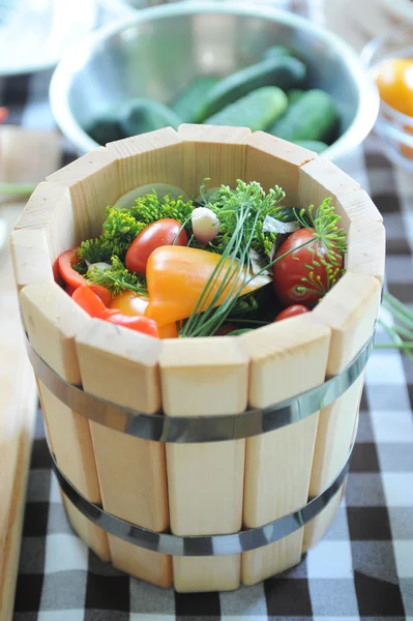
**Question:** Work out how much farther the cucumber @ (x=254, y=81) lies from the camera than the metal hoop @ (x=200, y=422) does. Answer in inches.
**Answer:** 16.2 inches

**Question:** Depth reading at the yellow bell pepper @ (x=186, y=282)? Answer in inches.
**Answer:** 28.3 inches

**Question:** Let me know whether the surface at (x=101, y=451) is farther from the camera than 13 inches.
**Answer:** Yes

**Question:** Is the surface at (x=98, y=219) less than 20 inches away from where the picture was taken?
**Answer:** No

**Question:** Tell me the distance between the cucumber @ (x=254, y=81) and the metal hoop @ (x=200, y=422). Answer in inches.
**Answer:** 19.6 inches

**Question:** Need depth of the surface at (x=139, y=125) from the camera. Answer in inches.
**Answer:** 40.1 inches

